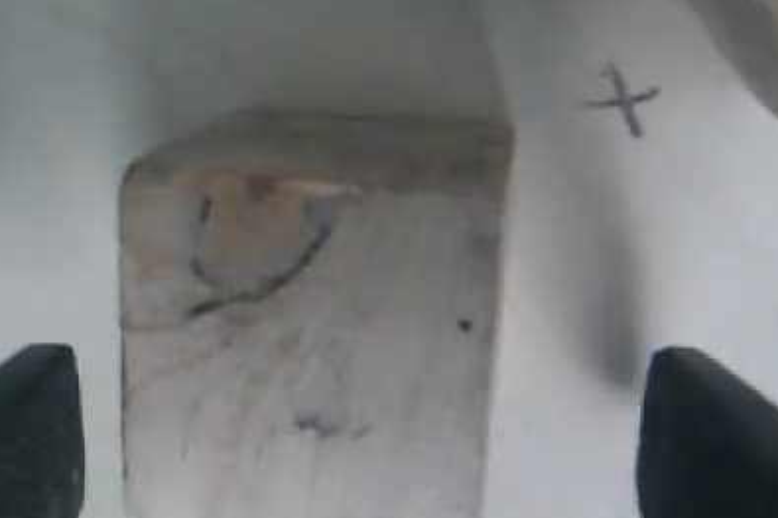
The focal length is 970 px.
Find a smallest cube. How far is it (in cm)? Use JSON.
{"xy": [310, 345], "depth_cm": 9.8}
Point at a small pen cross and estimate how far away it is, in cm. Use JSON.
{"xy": [625, 101], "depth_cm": 12.5}
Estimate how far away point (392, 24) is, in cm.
12.9
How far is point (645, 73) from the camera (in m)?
0.124
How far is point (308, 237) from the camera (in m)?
0.097
